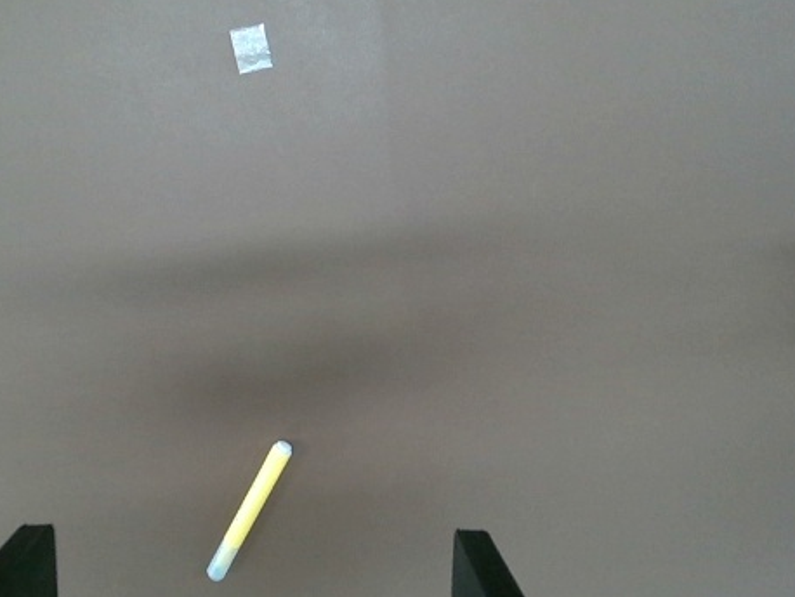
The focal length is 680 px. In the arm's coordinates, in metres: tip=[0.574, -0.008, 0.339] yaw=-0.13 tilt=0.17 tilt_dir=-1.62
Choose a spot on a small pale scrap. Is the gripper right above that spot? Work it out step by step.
Small pale scrap: pixel (249, 39)
Going straight down, the gripper lands at: (277, 255)
Error right in the image ≈ -0.016 m
Error up in the image ≈ 0.152 m
Image right, in the arm's axes = (cos(yaw), sin(yaw)) = (cos(-0.13), sin(-0.13)) = (0.992, -0.130)
Image up, in the arm's axes = (-sin(yaw), cos(yaw)) = (0.130, 0.992)
Move = error right * image right + error up * image up = -0.016 * (0.992, -0.130) + 0.152 * (0.130, 0.992) = (0.004, 0.153) m
New position = tip + move = (0.574, -0.008) + (0.004, 0.153) = (0.578, 0.145) m
Length of the move = sqrt(0.004^2 + 0.153^2) = 0.153 m
Lined up (within 0.02 m)? 0.153 >= 0.02, so no
